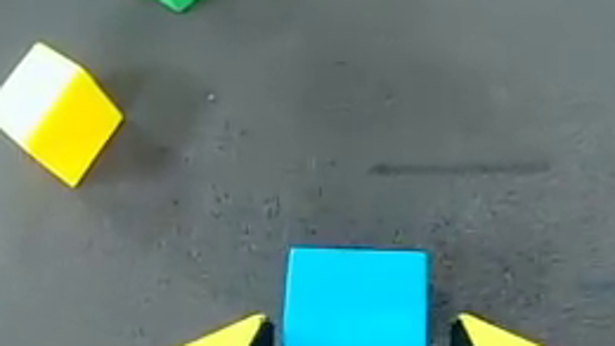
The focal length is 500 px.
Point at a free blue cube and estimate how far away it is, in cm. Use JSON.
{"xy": [355, 302], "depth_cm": 10.0}
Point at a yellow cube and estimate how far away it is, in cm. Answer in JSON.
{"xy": [50, 110], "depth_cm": 12.4}
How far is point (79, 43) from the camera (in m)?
0.172
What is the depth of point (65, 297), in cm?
12.8
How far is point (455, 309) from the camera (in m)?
0.128
